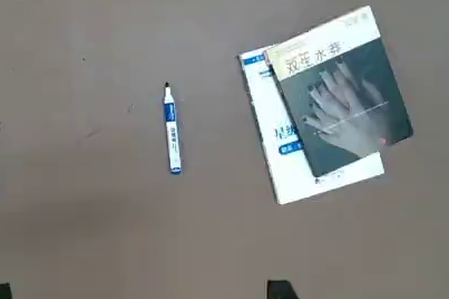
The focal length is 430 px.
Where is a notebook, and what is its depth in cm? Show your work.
Location: (335, 77)
Endpoints: (316, 28), (367, 155)
Span in the image = sqrt((367 - 316)^2 + (155 - 28)^2) = 137 px
Real span: about 20.8 cm
Depth = focal length * real span / span in the image = 430 * 20.8 / 137 = 65.3 cm
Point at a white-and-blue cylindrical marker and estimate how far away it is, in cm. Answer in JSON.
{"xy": [169, 105], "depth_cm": 64.6}
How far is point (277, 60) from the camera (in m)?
0.632
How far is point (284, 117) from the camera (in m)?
0.653
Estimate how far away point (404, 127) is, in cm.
65.3
